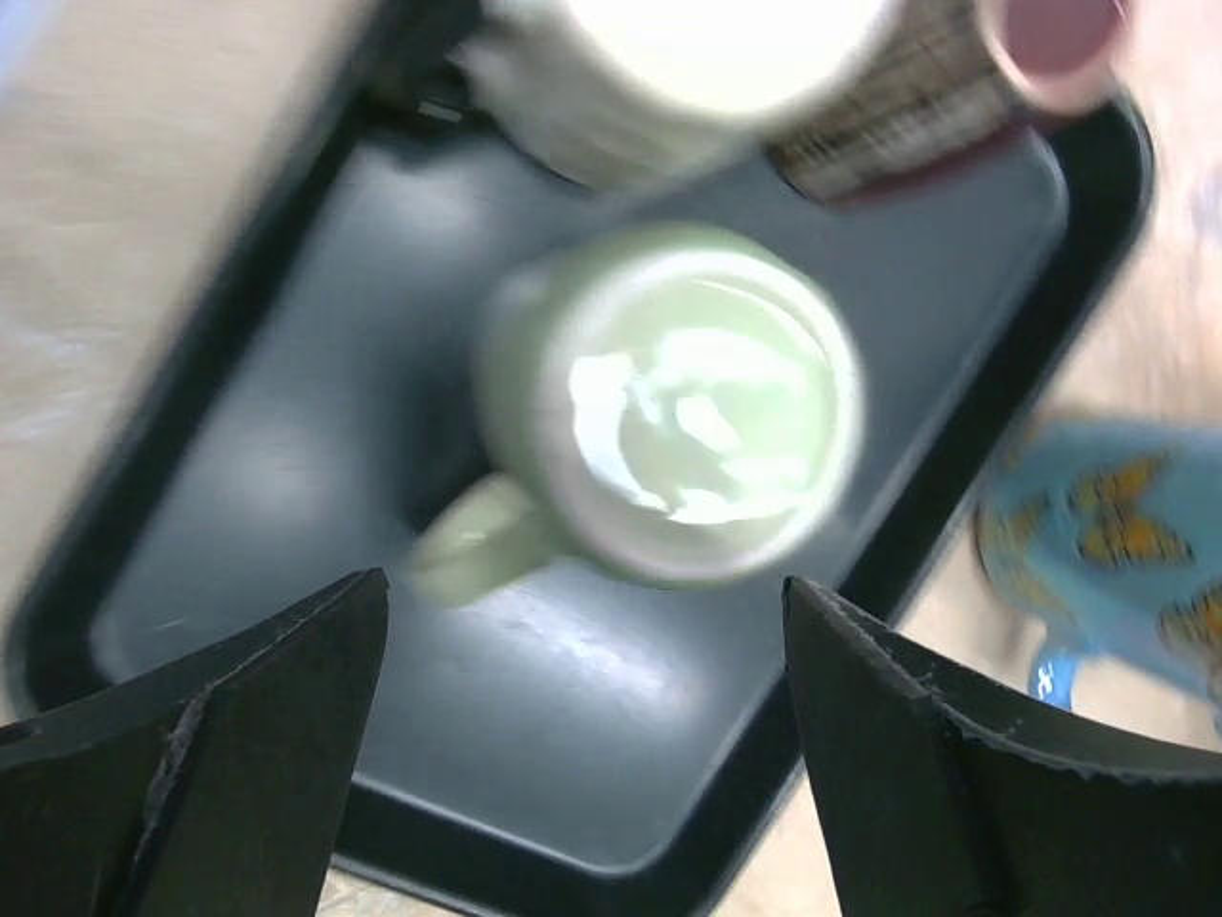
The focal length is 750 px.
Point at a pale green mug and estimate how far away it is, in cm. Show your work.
Pixel: (669, 381)
Edges: (616, 233), (644, 583)
Size in the image = √((644 - 616)² + (583 - 233)²) = 351 px
Physical size ≈ 7.5 cm
Depth = focal length · physical size / size in the image = 750 · 7.5 / 351 = 16.0 cm
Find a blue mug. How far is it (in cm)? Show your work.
Pixel: (1100, 514)
Edges: (1098, 419), (1098, 654)
Size in the image = 654 - 419 = 235 px
Physical size ≈ 8.0 cm
Depth = focal length · physical size / size in the image = 750 · 8.0 / 235 = 25.5 cm
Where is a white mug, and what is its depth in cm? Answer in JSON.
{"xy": [625, 94], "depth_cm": 15.4}
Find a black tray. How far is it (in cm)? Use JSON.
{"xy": [583, 740], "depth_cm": 26.6}
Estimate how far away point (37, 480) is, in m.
0.210
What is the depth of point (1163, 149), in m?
0.277
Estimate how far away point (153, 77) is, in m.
0.198
